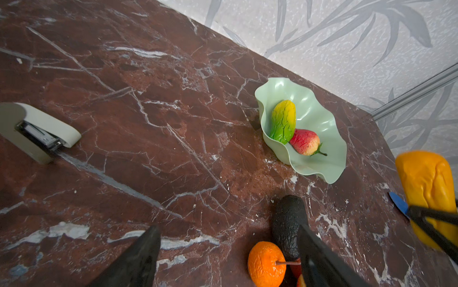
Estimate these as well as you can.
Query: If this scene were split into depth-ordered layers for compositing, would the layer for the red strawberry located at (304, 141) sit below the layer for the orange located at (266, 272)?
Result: yes
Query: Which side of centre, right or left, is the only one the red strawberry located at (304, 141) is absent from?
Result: left
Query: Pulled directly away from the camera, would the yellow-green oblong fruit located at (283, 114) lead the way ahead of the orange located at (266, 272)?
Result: yes
